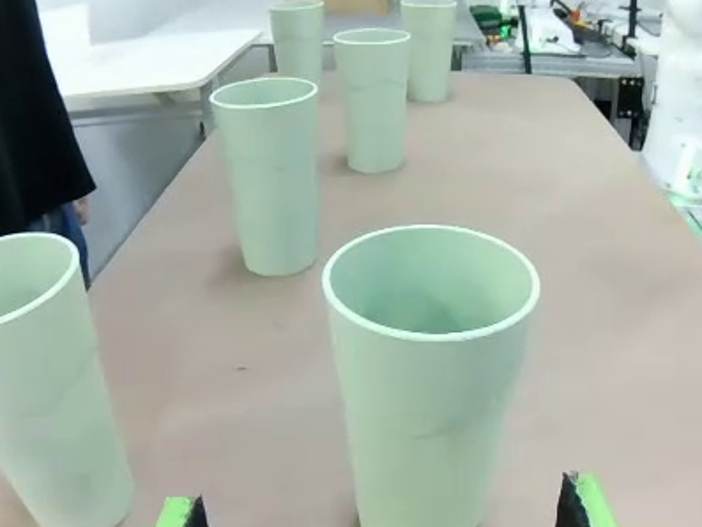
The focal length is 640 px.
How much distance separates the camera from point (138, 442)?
15.60 inches

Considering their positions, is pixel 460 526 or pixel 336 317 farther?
pixel 460 526

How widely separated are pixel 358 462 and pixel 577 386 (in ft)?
0.69

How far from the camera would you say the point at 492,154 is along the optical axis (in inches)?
31.98

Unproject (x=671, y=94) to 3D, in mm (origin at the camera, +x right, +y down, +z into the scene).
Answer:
(546, -296, 982)

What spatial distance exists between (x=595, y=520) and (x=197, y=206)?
0.64m

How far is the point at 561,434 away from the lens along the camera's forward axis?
392 millimetres

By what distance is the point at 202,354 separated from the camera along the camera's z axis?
1.558ft

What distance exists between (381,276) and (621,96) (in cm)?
218.4

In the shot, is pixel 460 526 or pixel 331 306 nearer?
pixel 331 306

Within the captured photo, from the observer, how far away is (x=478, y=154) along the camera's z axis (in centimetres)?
81.4

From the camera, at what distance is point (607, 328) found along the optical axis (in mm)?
489

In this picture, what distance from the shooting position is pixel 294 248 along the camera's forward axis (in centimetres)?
55.8

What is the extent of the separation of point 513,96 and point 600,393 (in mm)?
739

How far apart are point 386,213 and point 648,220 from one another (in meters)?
0.29

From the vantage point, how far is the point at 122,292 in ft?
1.82

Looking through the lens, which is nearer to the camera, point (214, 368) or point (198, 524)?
point (198, 524)

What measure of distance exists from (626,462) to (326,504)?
19.1cm

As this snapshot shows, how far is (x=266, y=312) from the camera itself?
1.711 feet

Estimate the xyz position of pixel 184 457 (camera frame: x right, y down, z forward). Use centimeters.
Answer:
(-10.6, 12.2, 38.6)

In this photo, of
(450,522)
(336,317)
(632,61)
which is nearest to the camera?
(336,317)

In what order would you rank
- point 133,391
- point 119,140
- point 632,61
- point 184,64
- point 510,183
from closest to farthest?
point 133,391 → point 510,183 → point 184,64 → point 632,61 → point 119,140

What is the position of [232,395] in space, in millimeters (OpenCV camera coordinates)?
(-83, 91, 436)
